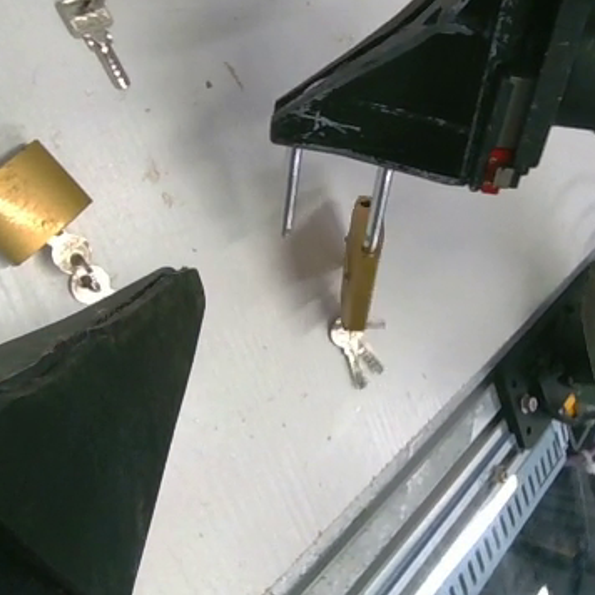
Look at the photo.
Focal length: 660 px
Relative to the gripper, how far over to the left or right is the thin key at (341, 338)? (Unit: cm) 2.7 cm left
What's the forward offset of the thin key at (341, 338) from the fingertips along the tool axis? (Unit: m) about 0.090 m
